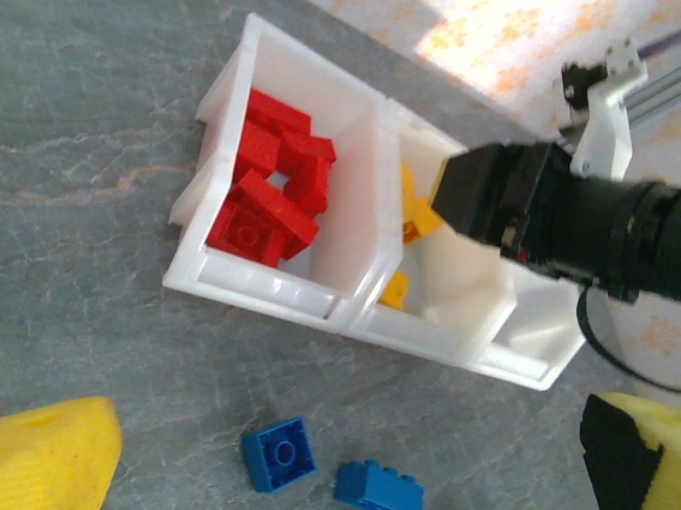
<question>Depth of the point at x=246, y=316 from the viewer? Use cm.</question>
<answer>Roughly 31.3 cm</answer>
<question>Okay, the point at x=547, y=382 versus the point at x=667, y=234: which one's closer to the camera?</question>
<answer>The point at x=667, y=234</answer>
<question>Depth of the point at x=107, y=365 from the viewer? Use cm.</question>
<answer>Roughly 25.1 cm</answer>
<question>If I'm looking through this camera, how far away is the point at x=269, y=195? Use cm.</question>
<answer>Roughly 31.8 cm</answer>
<question>How far is the point at x=107, y=365 from the point at x=268, y=319? Use cm.</question>
<answer>Roughly 10.4 cm</answer>
<question>How far from the camera would you say the point at x=317, y=66 is? Use cm.</question>
<answer>Roughly 32.9 cm</answer>
<question>How far into the scene is the point at x=268, y=319, counting from the camera? Use cm.</question>
<answer>Roughly 32.2 cm</answer>
<question>What's the as-the-crow-flies distance from the point at x=269, y=195 to the point at x=246, y=316? Use cm.</question>
<answer>Roughly 8.2 cm</answer>
